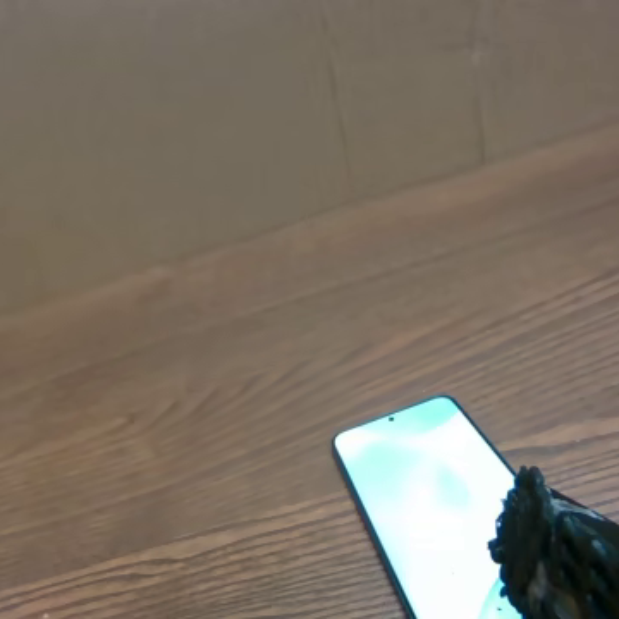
How much distance separates the camera from the phone located at (x=429, y=475)?
It's 0.282 m away.
Which way should the end effector shift to line up with the phone located at (x=429, y=475), left or right?
Right.
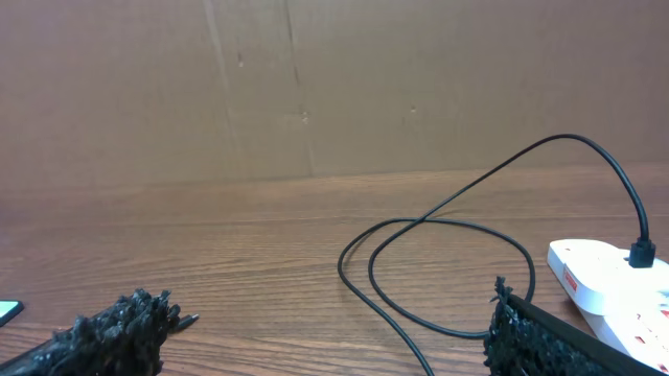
How much distance separates the camera from the connector located at (x=642, y=252)?
It's 0.259 m away.
Which way should the end effector shift to line up with the connector located at (x=642, y=252), left or right?
Right.
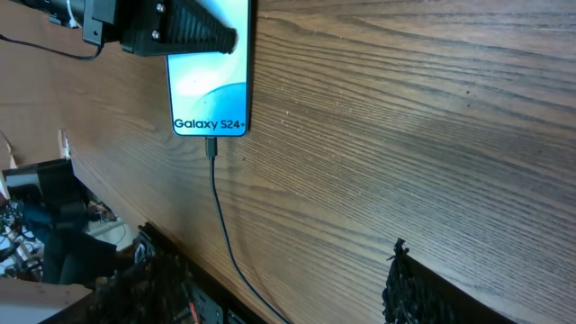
How much distance separates the camera from the phone located at (x=209, y=76)?
It's 0.272 m away.
Which way should the end effector shift to line up with the phone located at (x=209, y=76), left or right?
Left.
